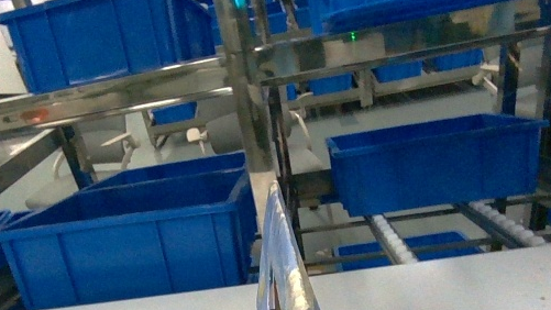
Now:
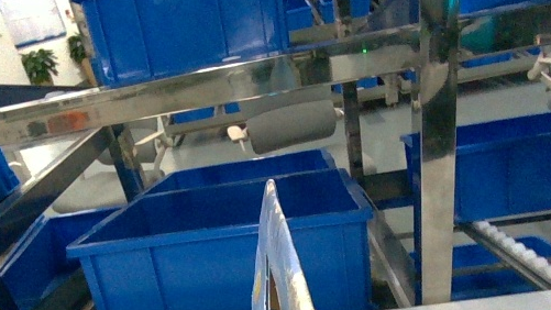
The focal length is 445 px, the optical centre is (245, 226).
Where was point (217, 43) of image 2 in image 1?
[119, 58]
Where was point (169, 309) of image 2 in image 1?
[77, 288]
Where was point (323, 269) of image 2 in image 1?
[201, 254]
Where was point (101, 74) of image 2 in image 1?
[27, 83]
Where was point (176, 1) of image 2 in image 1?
[84, 24]
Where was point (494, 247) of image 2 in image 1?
[379, 238]
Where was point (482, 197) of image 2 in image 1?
[379, 193]
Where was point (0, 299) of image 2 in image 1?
out of view
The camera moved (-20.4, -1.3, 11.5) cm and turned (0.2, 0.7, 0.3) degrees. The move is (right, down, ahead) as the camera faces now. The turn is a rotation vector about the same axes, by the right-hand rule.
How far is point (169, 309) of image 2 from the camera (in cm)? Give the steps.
In image 1: (77, 288)
Lens distortion: small
Corrected for the turn = (77, 288) rotated by (-0.2, -0.7, -0.3) degrees = (71, 291)
Parallax in x = 71 - 169 = -98 px
Pixels from centre = 71 - 245 = -174 px
Depth = (focal length * move right - pixels from centre * move ahead) / parallax = (445 * (-20.4) - (-174) * 11.5) / (-98) = (-9078 - (-2001)) / (-98) = -7077 / (-98) = 72.2 cm
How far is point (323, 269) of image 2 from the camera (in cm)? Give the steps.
In image 1: (201, 254)
Lens distortion: small
Corrected for the turn = (201, 254) rotated by (-0.2, -0.7, -0.3) degrees = (196, 256)
Parallax in x = 196 - 323 = -127 px
Pixels from centre = 196 - 245 = -49 px
Depth = (focal length * move right - pixels from centre * move ahead) / parallax = (445 * (-20.4) - (-49) * 11.5) / (-127) = (-9078 - (-563.5)) / (-127) = -8514.5 / (-127) = 67.0 cm
